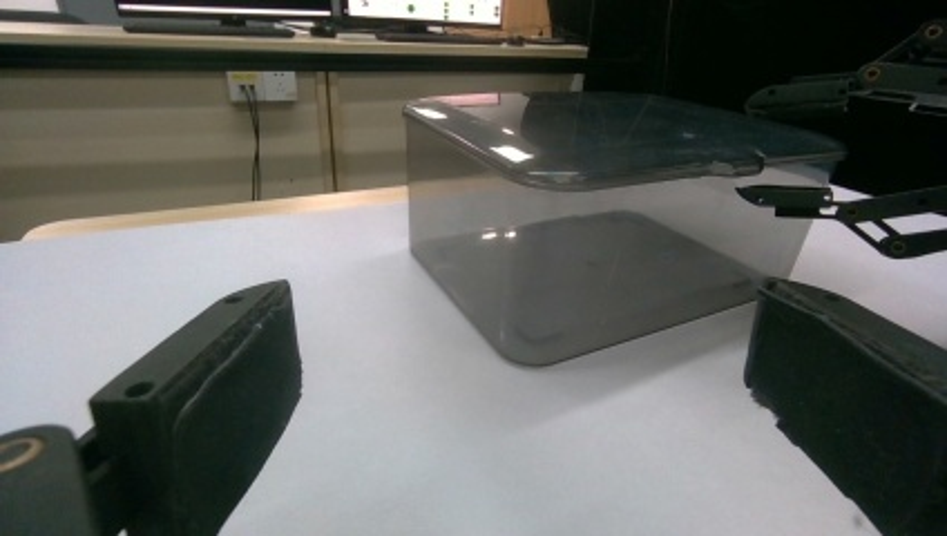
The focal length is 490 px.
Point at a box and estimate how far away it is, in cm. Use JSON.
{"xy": [590, 240], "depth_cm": 22.0}
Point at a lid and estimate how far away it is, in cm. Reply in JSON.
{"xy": [563, 139], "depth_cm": 24.0}
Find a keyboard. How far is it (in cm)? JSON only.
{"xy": [273, 32], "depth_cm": 144.7}
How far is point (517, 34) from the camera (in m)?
1.959
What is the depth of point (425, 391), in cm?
22.7
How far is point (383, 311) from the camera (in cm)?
28.3
